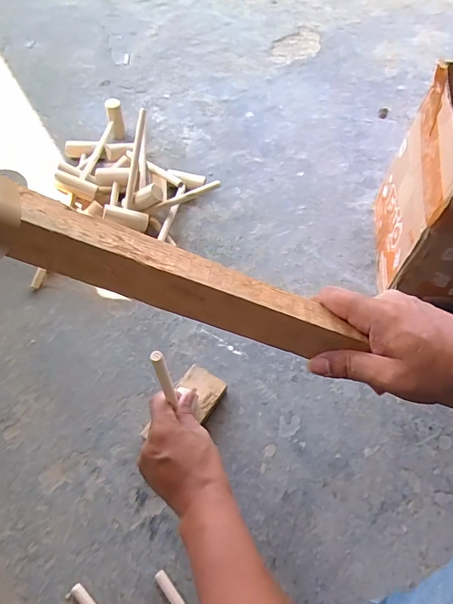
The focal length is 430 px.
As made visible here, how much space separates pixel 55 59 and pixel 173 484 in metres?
0.976

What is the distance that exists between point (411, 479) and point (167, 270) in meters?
0.464

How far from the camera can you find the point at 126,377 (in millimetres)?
629

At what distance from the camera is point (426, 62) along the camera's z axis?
1.003 m

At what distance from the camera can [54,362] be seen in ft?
2.079

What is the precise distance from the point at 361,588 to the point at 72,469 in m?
0.384

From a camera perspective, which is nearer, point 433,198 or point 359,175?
point 433,198

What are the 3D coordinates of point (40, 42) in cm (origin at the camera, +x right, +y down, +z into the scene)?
(-43.3, -60.5, 100.9)

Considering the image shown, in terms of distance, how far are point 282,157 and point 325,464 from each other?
1.883ft

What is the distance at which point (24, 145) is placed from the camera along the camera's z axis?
84.0 cm

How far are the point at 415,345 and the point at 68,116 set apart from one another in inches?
33.32

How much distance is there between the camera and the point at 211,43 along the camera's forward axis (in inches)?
40.49

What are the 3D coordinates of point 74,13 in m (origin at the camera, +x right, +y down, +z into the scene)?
(-0.384, -0.729, 1.094)

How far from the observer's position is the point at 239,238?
752 mm

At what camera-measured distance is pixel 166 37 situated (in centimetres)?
105.1

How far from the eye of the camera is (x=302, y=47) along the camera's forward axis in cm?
103.6

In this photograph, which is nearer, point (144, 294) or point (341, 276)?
point (144, 294)

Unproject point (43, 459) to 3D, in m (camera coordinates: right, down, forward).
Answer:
(-0.236, 0.203, 0.558)

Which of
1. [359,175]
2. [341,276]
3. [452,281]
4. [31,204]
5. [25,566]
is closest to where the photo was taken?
[31,204]

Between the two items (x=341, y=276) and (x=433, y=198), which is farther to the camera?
(x=341, y=276)

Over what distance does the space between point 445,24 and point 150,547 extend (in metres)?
1.298

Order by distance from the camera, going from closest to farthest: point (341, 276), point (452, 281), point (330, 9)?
point (452, 281)
point (341, 276)
point (330, 9)

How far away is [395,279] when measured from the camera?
2.074 feet
